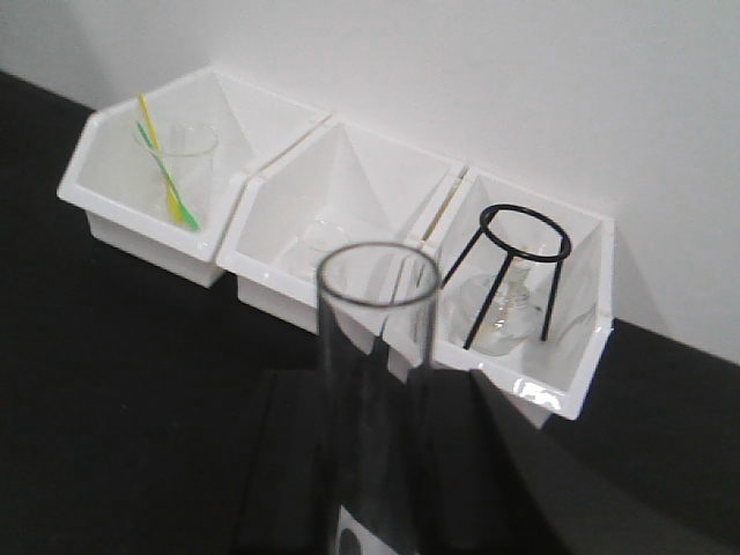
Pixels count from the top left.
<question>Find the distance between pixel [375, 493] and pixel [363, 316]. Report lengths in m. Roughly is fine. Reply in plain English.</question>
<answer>Around 0.03 m.</answer>
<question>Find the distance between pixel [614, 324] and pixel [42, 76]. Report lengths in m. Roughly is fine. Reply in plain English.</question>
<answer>Around 0.77 m.</answer>
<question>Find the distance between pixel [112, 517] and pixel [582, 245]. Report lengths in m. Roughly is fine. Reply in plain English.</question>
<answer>Around 0.47 m.</answer>
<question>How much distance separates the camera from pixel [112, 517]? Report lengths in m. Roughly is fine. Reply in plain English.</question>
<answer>Roughly 0.36 m.</answer>
